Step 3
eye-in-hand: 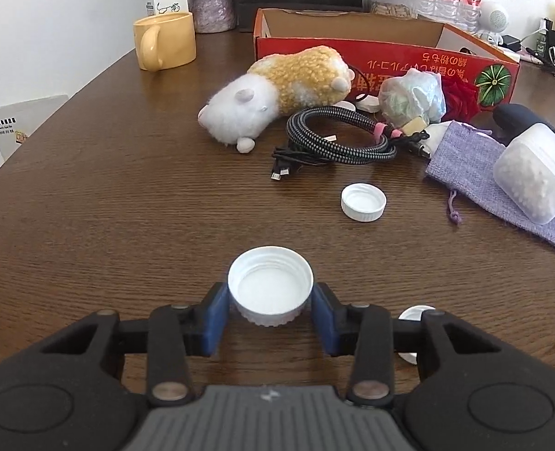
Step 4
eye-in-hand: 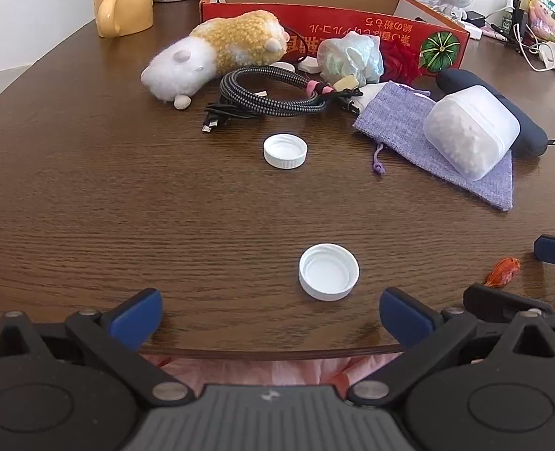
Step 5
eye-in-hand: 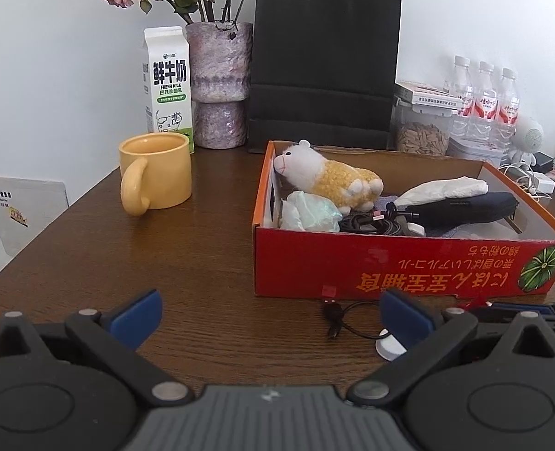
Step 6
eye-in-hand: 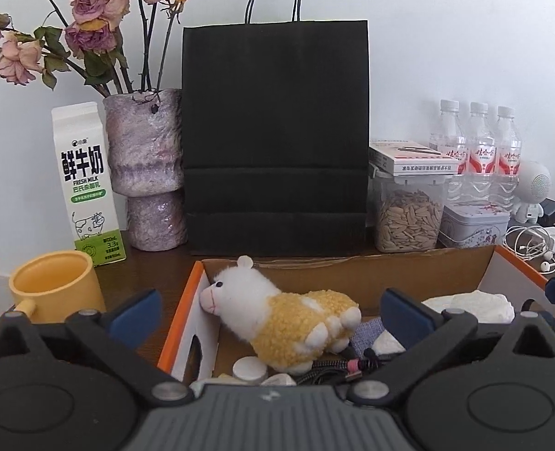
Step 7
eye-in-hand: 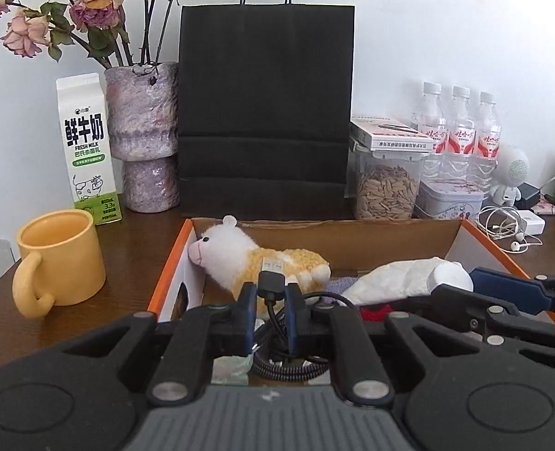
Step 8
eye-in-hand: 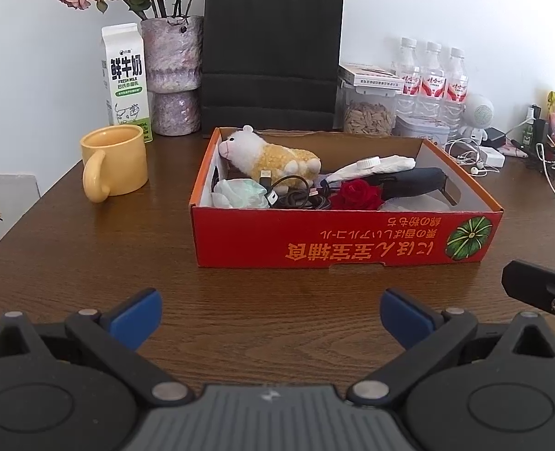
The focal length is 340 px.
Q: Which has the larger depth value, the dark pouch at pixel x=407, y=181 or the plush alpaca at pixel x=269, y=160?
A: the plush alpaca
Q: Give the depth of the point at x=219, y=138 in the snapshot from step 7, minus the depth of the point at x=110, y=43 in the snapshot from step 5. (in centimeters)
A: -15.3 cm
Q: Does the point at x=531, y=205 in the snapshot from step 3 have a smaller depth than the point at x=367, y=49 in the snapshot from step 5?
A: yes
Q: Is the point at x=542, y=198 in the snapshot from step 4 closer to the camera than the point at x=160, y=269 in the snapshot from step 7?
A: yes
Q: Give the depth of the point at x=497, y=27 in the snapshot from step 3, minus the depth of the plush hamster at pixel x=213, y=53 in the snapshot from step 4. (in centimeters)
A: 32.7 cm
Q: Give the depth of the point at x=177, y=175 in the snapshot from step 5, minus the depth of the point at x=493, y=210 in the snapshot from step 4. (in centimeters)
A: 19.4 cm
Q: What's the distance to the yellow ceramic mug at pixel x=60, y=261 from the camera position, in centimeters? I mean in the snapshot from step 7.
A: 29.4 cm
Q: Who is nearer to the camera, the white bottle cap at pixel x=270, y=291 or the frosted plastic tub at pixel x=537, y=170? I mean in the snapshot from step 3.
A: the white bottle cap
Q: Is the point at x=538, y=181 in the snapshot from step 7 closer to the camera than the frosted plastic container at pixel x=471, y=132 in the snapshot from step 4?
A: no
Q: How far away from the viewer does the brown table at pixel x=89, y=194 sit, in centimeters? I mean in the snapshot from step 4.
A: 20.4 cm
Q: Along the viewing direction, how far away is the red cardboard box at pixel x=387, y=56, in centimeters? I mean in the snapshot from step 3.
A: 31.5 cm
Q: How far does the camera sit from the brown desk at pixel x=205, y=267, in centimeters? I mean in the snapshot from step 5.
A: 32.5 cm
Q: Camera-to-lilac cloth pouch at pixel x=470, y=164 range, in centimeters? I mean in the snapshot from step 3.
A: 24.4 cm
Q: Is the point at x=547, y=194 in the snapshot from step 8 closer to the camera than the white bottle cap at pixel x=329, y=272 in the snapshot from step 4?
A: no
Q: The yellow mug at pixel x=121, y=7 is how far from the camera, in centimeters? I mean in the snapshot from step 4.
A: 39.0 cm
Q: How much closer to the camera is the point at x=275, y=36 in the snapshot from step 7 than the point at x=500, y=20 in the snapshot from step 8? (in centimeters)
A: 15.0 cm
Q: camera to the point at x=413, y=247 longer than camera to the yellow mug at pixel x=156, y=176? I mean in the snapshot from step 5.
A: no
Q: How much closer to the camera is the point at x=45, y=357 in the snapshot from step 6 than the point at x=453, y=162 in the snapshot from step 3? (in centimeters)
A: 18.0 cm
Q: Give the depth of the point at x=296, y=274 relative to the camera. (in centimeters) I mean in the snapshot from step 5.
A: 27.5 cm
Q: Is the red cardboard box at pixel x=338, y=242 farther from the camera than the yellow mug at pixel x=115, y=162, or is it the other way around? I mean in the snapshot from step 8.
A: the yellow mug
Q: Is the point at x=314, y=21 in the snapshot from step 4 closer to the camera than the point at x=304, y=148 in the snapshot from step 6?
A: yes
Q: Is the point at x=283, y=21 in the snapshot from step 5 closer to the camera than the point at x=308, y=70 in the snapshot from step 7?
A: no
